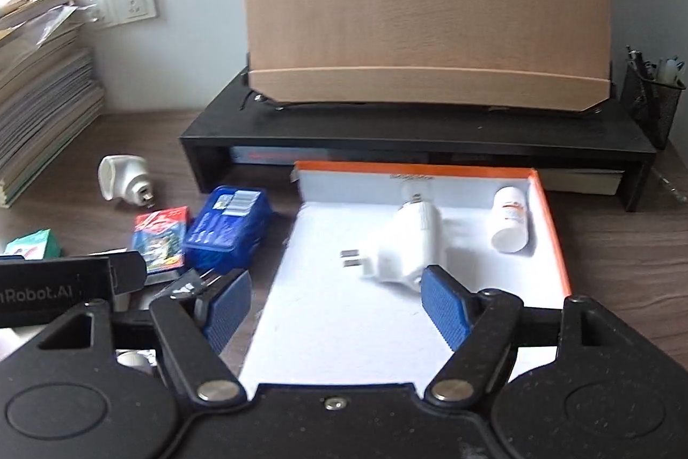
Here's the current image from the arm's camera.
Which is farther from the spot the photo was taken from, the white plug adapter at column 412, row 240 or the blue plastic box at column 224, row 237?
The blue plastic box
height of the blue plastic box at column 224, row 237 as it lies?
0.031 m
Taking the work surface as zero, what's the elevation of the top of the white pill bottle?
0.033 m
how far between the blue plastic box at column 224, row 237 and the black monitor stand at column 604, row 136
0.369 m
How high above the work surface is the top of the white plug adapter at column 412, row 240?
0.055 m
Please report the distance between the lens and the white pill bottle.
0.309 m
